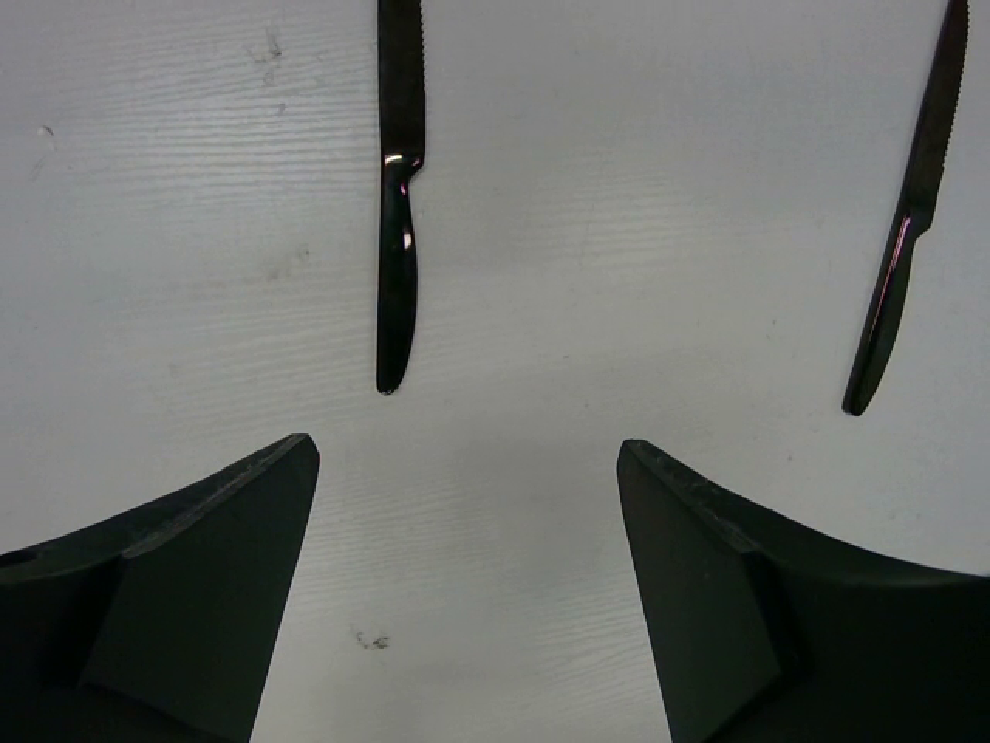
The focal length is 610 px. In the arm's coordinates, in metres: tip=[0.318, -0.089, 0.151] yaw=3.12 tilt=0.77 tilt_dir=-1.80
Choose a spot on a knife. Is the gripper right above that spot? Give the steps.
Knife: pixel (925, 163)
Spot straight below the gripper: (422, 380)
Offset right in the image ≈ 0.252 m
Offset up in the image ≈ 0.105 m
Image right, in the arm's axes = (cos(yaw), sin(yaw)) = (cos(3.12), sin(3.12)) = (-1.000, 0.022)
Image up, in the arm's axes = (-sin(yaw), cos(yaw)) = (-0.022, -1.000)
Move = offset right × image right + offset up × image up = 0.252 × (-1.000, 0.022) + 0.105 × (-0.022, -1.000) = (-0.254, -0.099) m
Goal = tip + move = (0.318, -0.089) + (-0.254, -0.099) = (0.064, -0.188) m
Distance to move = √((-0.254)² + (-0.099)²) = 0.273 m
Lined up (within 0.02 m)? 0.273 ≥ 0.02, so no
